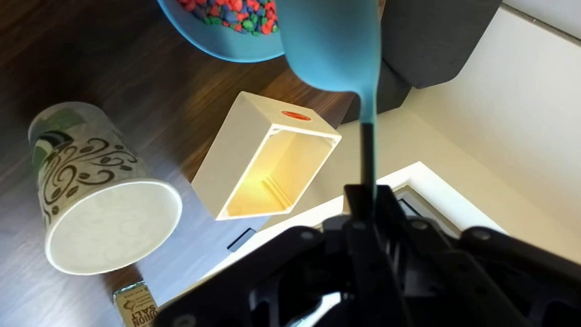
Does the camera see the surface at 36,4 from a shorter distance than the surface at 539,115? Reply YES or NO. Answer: YES
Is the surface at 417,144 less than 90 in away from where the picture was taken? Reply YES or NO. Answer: YES
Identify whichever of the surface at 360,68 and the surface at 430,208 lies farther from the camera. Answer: the surface at 430,208
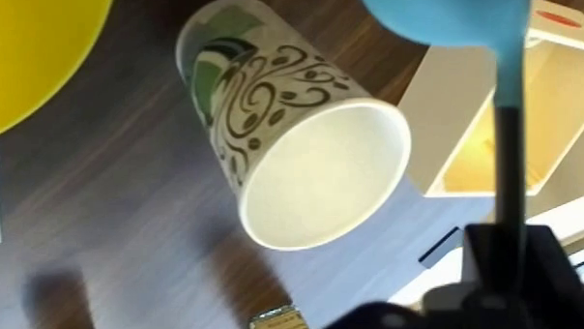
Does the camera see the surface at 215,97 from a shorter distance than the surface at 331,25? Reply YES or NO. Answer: YES
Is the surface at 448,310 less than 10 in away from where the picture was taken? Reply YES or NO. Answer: YES
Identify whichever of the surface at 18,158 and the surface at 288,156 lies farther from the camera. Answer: the surface at 18,158
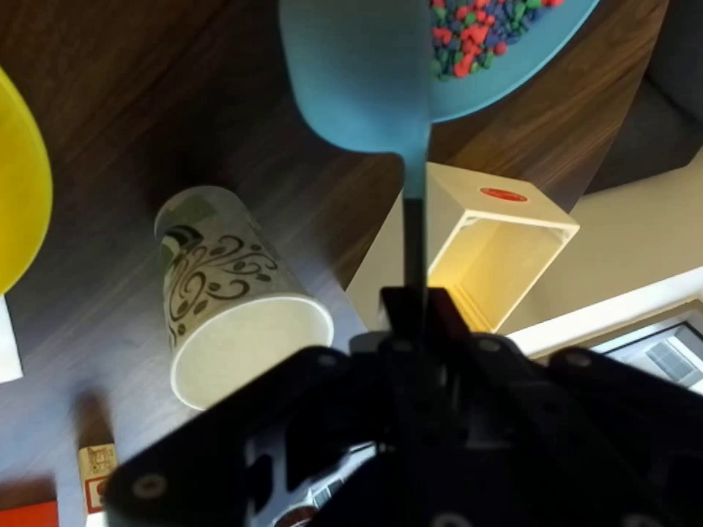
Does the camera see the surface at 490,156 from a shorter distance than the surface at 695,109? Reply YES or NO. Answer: YES
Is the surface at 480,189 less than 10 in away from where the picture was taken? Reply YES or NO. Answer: NO
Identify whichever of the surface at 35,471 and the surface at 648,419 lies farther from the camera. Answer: the surface at 35,471
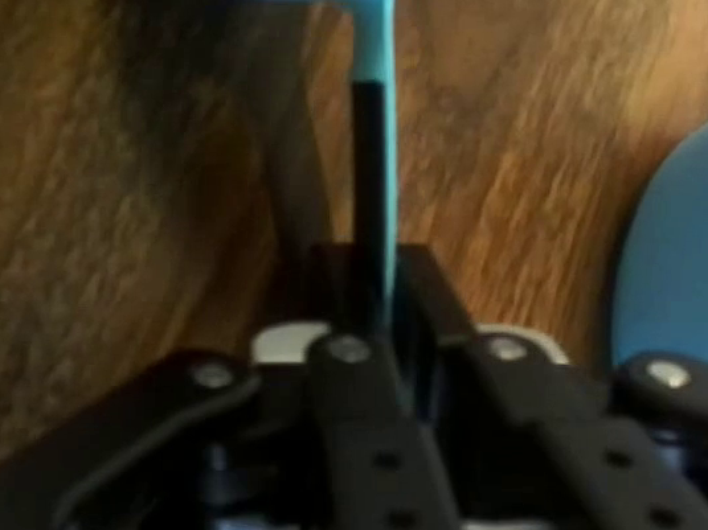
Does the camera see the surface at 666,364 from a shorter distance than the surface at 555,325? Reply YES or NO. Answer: YES
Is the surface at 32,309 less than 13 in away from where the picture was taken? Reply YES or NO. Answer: YES
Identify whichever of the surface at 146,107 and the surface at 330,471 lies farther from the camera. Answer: the surface at 146,107
